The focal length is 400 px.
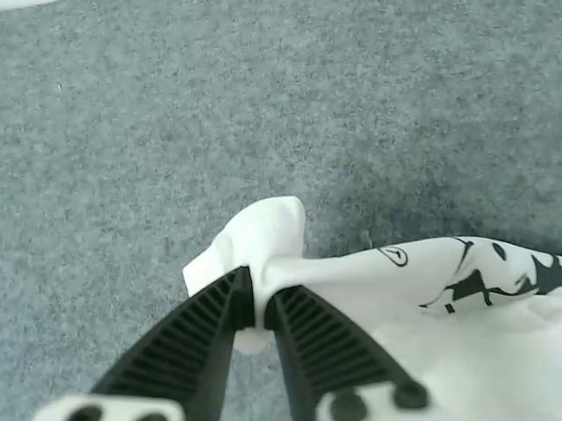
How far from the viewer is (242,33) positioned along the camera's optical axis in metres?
0.359

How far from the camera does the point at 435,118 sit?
0.300 metres

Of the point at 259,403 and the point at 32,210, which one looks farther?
the point at 32,210

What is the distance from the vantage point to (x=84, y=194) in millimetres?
339

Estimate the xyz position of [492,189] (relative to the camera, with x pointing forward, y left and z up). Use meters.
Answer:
(0.275, -0.147, 0.015)

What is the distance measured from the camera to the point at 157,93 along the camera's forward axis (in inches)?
14.08

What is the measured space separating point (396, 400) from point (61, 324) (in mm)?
305

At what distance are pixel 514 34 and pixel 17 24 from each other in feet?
1.586

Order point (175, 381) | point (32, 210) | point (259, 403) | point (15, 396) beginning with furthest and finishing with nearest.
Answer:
point (32, 210)
point (15, 396)
point (259, 403)
point (175, 381)

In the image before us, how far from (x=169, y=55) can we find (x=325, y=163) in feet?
0.609

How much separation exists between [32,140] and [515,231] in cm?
40.8

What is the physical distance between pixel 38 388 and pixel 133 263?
113mm

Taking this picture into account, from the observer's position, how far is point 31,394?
0.294 m

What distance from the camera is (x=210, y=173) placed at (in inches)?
12.67

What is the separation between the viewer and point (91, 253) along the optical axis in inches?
12.59

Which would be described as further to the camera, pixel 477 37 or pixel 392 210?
pixel 477 37

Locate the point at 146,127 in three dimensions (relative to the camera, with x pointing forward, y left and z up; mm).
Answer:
(349, 117, 74)

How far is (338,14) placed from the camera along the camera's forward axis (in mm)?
346

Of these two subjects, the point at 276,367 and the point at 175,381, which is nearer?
the point at 175,381

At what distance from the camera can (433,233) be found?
274mm

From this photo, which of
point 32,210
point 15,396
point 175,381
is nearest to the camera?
point 175,381

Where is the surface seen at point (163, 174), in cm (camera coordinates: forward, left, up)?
(33.0, 9.6, 3.1)

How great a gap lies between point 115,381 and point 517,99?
12.53 inches
